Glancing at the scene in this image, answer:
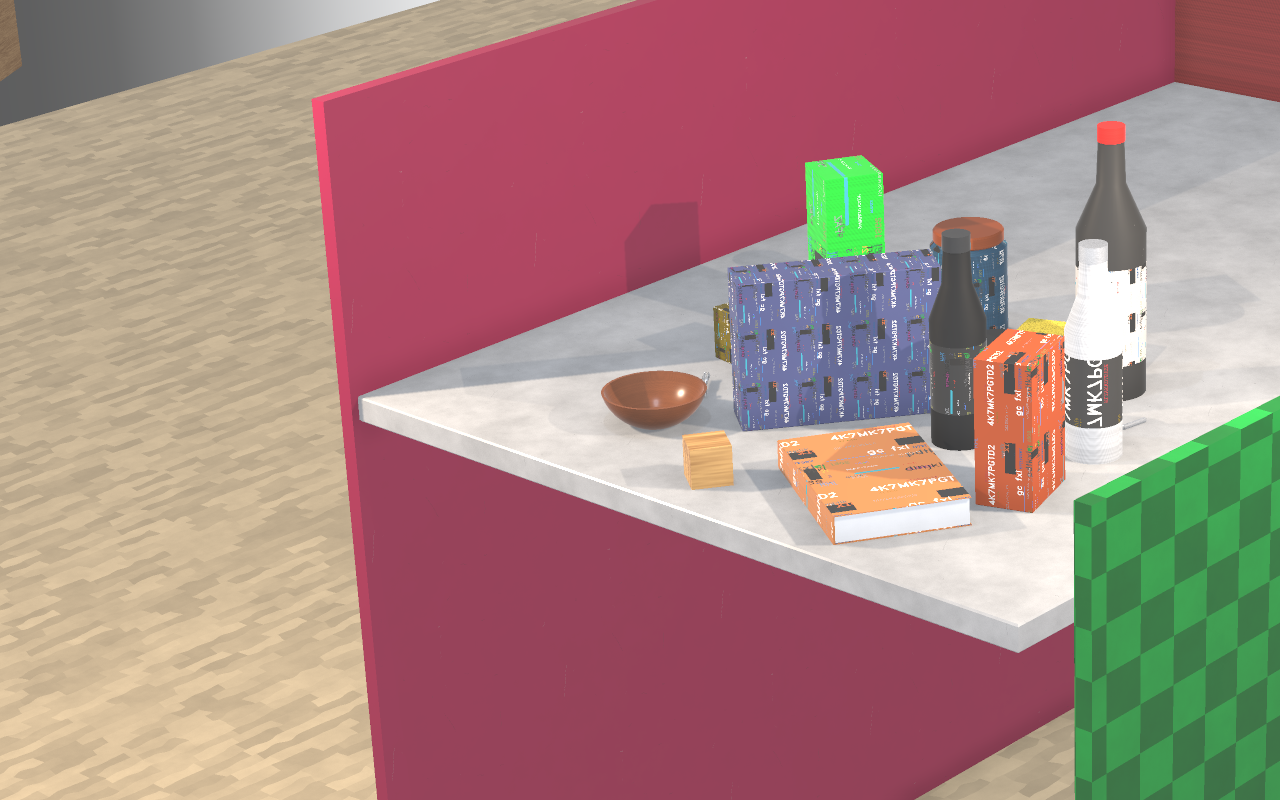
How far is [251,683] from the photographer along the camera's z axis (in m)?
5.011

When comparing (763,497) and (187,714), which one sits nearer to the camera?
(763,497)

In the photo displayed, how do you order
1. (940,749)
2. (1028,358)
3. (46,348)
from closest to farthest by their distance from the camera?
(1028,358), (940,749), (46,348)

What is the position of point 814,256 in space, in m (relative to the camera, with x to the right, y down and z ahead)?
(0.200, -0.165, 3.689)

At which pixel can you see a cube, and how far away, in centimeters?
(708,460), 331.1 centimeters

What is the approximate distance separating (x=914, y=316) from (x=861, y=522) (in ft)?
1.135

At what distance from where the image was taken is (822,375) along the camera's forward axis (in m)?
3.448

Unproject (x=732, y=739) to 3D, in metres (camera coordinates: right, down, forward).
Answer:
(0.122, 0.447, 4.232)

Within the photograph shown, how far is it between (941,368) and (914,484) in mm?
178

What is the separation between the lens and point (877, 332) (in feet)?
11.282

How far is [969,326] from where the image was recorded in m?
3.330

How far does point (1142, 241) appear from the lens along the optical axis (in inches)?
135.15

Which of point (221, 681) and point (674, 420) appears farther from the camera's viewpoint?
point (221, 681)

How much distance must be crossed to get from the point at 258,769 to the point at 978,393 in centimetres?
187.0

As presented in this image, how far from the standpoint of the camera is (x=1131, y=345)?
136.39 inches

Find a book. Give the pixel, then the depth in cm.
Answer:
(873,483), 323.3 cm

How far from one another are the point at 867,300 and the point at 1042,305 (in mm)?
421

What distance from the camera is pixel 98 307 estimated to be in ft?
21.962

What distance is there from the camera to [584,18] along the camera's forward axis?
3.755 metres
